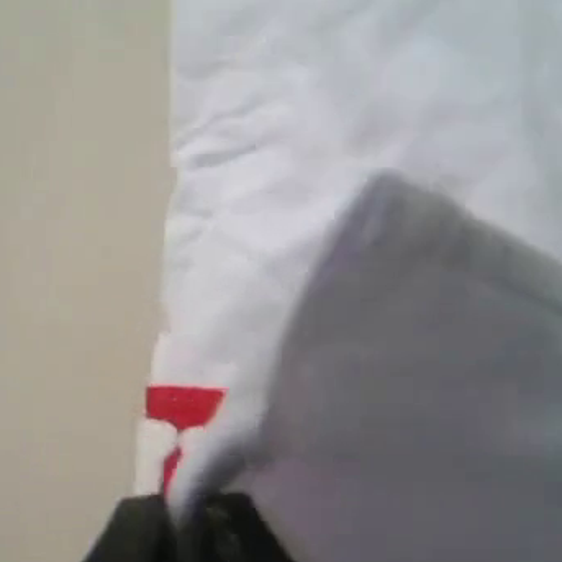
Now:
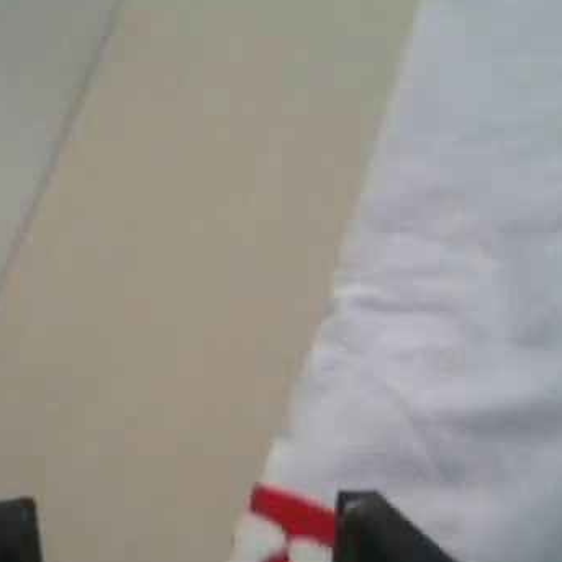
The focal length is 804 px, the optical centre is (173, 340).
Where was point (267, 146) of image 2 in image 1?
[73, 27]
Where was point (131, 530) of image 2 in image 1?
[62, 465]
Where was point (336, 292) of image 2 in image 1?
[176, 157]
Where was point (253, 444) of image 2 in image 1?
[143, 343]
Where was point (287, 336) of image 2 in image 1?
[144, 222]
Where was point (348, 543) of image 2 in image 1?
on the gripper
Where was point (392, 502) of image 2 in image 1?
[264, 358]
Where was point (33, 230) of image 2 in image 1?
out of view
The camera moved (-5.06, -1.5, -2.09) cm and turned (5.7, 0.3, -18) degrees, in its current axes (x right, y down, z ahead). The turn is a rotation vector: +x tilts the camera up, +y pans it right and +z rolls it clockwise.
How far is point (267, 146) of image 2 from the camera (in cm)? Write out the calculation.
In image 1: (73, 27)
Lens distortion: small
Without the rotation = (73, 27) rotated by (-5.7, -0.3, 18) degrees = (158, 99)
Disparity in x = 158 - 267 = -109 px
Pixels from centre = 158 - 173 = -15 px
Depth = (focal length · move right - pixels from centre · move ahead) / disparity = (804 · (-5.06) - (-15) · (-2.09)) / (-109) = (-4068.24 - 31.35) / (-109) = -4099.59 / (-109) = 37.6 cm
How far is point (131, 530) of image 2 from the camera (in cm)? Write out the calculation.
In image 1: (62, 465)
Lens distortion: small
Without the rotation = (62, 465) rotated by (-5.7, -0.3, 18) degrees = (9, 505)
Disparity in x = 9 - 131 = -122 px
Pixels from centre = 9 - 173 = -164 px
Depth = (focal length · move right - pixels from centre · move ahead) / disparity = (804 · (-5.06) - (-164) · (-2.09)) / (-122) = (-4068.24 - 342.76) / (-122) = -4411 / (-122) = 36.2 cm
